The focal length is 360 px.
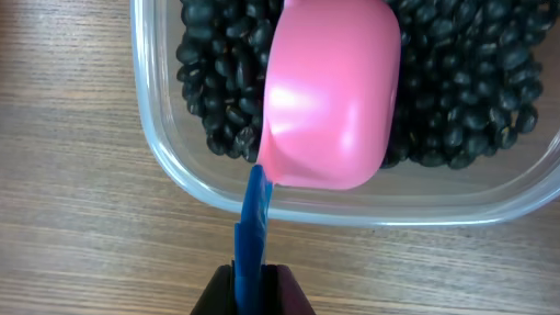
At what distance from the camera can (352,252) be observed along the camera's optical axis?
0.753ft

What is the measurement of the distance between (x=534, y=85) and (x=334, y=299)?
6.73 inches

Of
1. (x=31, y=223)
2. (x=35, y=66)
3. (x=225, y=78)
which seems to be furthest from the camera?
(x=31, y=223)

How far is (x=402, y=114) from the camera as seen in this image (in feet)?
0.498

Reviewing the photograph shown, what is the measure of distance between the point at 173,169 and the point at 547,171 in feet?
0.447

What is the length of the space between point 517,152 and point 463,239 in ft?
0.198

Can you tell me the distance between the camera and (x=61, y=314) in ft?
0.833

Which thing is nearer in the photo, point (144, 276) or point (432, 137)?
point (432, 137)

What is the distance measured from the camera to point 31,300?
9.85 inches

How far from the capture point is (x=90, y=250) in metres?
0.234

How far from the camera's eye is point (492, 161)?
0.678 feet

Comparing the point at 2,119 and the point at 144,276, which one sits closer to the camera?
the point at 2,119

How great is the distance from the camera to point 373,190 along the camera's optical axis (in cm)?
21.4

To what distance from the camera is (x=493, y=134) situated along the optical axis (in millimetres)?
149

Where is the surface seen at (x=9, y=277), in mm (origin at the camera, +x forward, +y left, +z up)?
(243, 196, -87)

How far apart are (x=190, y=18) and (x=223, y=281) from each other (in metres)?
0.099

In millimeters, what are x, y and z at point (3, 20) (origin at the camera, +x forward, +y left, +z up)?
(183, 152, 75)

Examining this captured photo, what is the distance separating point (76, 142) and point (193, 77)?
0.363 feet

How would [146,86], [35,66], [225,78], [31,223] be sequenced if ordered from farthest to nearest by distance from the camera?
[31,223]
[35,66]
[225,78]
[146,86]

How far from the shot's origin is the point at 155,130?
0.127m

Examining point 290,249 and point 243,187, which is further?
point 290,249

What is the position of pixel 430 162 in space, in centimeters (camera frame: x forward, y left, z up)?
(15.7, -6.4, -0.2)

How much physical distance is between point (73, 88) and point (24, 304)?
17.6cm
